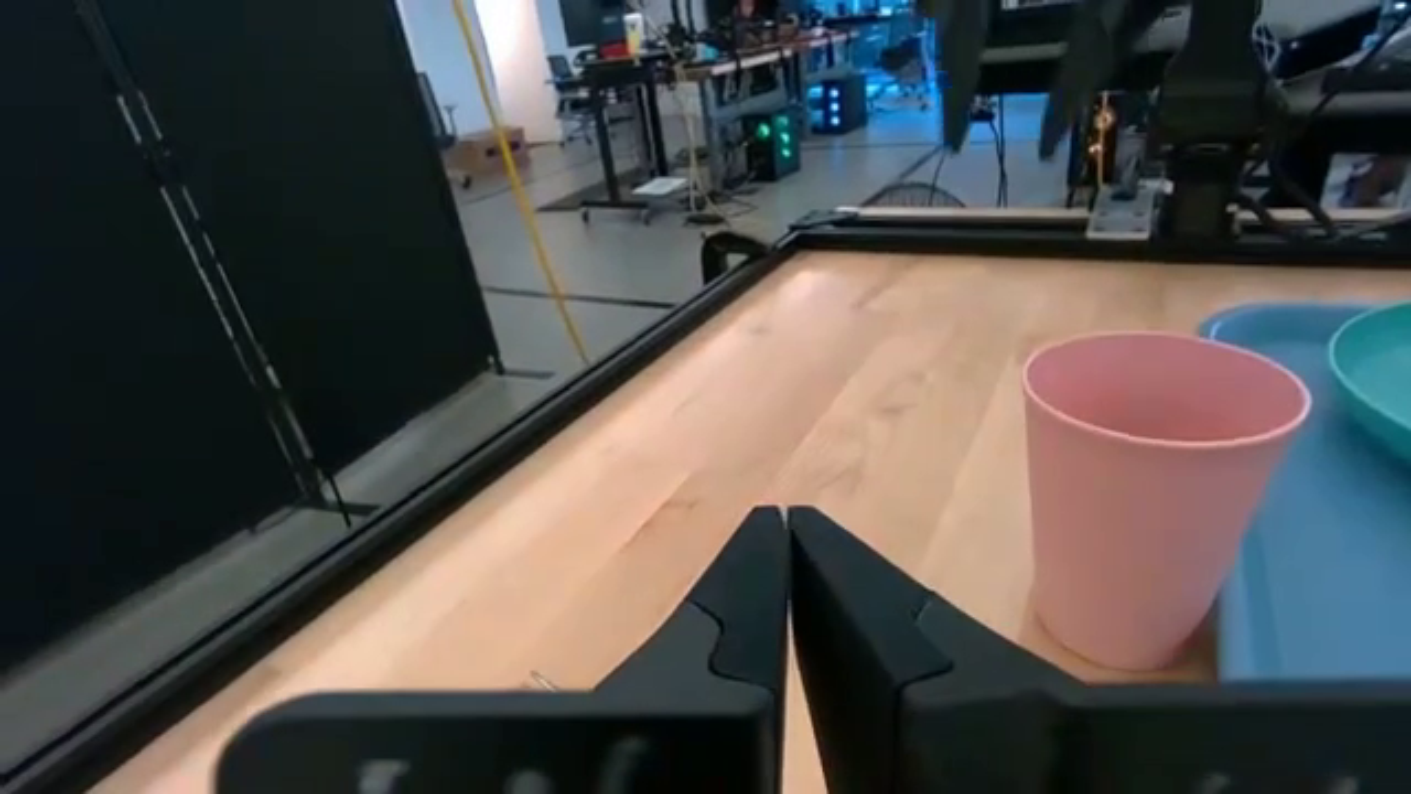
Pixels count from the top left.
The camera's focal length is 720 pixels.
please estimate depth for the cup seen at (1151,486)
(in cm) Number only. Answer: 21.4
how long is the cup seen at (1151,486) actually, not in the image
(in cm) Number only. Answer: 11.9
